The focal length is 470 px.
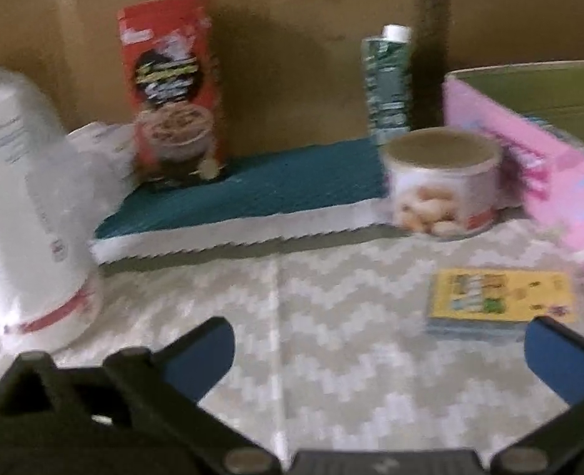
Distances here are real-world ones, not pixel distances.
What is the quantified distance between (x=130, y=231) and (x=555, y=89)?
1.572ft

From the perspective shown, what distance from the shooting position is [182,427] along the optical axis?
0.073 meters

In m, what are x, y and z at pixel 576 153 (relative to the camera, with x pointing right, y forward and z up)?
(0.170, 0.239, 0.050)

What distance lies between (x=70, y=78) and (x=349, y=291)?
465mm

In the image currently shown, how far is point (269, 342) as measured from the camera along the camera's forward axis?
255 millimetres

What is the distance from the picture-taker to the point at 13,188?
23.6 centimetres

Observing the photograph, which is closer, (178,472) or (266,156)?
(178,472)

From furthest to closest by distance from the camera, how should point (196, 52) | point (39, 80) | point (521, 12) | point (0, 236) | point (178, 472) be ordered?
point (39, 80)
point (521, 12)
point (196, 52)
point (0, 236)
point (178, 472)

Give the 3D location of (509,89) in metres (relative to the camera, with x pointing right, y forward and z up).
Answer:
(0.236, 0.454, 0.164)

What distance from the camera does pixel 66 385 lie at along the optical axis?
82 millimetres

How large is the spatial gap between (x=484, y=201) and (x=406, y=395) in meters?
0.158

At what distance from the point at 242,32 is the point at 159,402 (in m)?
0.504

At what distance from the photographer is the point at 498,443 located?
174mm

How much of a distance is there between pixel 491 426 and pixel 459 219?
155 mm

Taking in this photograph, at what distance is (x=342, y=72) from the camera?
537mm

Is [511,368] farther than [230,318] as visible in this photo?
No

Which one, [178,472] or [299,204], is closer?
[178,472]

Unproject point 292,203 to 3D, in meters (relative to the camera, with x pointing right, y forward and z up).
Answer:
(0.001, 0.394, 0.029)

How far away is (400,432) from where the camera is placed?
19.1 cm

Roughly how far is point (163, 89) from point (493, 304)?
353 millimetres

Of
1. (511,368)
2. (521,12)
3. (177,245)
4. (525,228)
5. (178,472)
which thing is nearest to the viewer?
(178,472)

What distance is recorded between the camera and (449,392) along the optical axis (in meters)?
0.203

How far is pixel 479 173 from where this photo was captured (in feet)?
0.935
